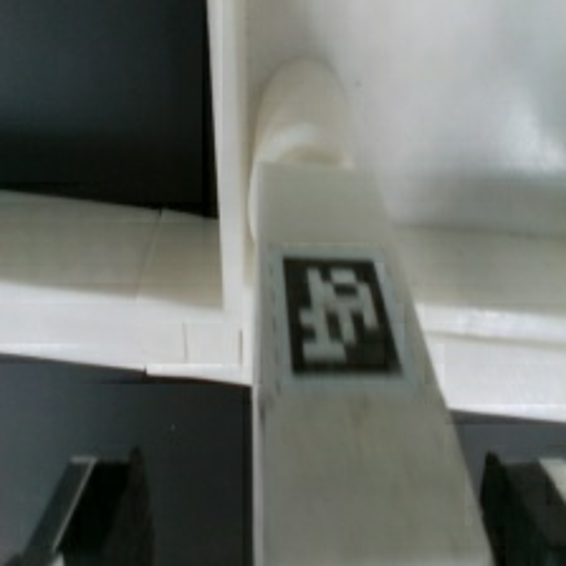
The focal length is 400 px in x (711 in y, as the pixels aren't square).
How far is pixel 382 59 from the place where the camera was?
13.3cm

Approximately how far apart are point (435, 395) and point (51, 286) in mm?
131

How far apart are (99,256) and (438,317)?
124mm

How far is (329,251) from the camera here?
0.303 feet

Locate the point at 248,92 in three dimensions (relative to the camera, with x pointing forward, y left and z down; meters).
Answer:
(0.140, 0.013, -0.037)

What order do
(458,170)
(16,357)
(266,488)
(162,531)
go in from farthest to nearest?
1. (162,531)
2. (16,357)
3. (458,170)
4. (266,488)

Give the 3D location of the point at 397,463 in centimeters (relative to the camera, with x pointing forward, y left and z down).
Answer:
(6.5, -1.8, 1.7)

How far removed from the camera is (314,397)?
71mm

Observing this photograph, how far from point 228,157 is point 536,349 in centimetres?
11.4

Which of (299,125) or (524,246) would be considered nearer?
(299,125)

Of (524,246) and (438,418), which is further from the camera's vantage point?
(524,246)

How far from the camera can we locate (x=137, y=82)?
5.57 inches

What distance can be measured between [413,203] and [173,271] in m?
0.092

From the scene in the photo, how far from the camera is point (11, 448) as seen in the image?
22.4 cm

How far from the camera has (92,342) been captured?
0.149 metres

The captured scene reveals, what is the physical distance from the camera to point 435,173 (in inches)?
5.83

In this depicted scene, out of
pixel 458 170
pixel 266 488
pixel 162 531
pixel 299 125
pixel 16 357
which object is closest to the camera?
pixel 266 488

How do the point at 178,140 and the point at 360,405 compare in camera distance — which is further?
the point at 178,140

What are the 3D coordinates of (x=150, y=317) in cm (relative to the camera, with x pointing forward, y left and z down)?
(14.4, 4.9, 0.8)

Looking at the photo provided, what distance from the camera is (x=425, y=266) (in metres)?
0.146

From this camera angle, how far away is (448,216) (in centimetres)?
15.5

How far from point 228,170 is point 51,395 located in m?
0.141

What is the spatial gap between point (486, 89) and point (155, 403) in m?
0.169
